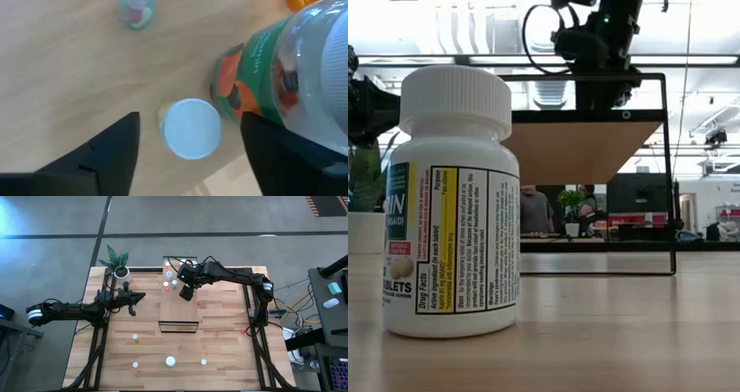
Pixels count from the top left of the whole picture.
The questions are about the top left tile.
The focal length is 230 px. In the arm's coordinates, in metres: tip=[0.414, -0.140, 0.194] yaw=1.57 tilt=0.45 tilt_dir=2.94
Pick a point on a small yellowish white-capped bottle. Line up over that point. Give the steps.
Small yellowish white-capped bottle: pixel (191, 128)
Going straight down, the gripper lands at: (196, 124)
Gap right in the picture ≈ -0.003 m
Gap up in the picture ≈ -0.001 m
Picture right, in the arm's axes = (cos(yaw), sin(yaw)) = (cos(1.57), sin(1.57)) = (0.001, 1.000)
Picture up, in the arm's axes = (-sin(yaw), cos(yaw)) = (-1.000, 0.001)
Move = gap right · picture right + gap up · picture up = -0.003 · (0.001, 1.000) + (-0.001) · (-1.000, 0.001) = (0.001, -0.003) m
Target = tip + move = (0.414, -0.140) + (0.001, -0.003) = (0.415, -0.143) m
Distance to move = √(0.001² + (-0.003)²) = 0.003 m
Lined up to begin with (within 0.02 m)? 0.003 < 0.02, so yes
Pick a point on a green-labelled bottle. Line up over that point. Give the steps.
Green-labelled bottle: pixel (283, 74)
Going straight down, the gripper lands at: (196, 124)
Gap right in the picture ≈ 0.026 m
Gap up in the picture ≈ 0.020 m
Picture right, in the arm's axes = (cos(yaw), sin(yaw)) = (cos(1.57), sin(1.57)) = (0.001, 1.000)
Picture up, in the arm's axes = (-sin(yaw), cos(yaw)) = (-1.000, 0.001)
Move = gap right · picture right + gap up · picture up = 0.026 · (0.001, 1.000) + 0.020 · (-1.000, 0.001) = (-0.020, 0.026) m
Target = tip + move = (0.414, -0.140) + (-0.020, 0.026) = (0.394, -0.114) m
Distance to move = √((-0.020)² + 0.026²) = 0.033 m
Lined up to begin with (within 0.02 m)? 0.033 ≥ 0.02, so no
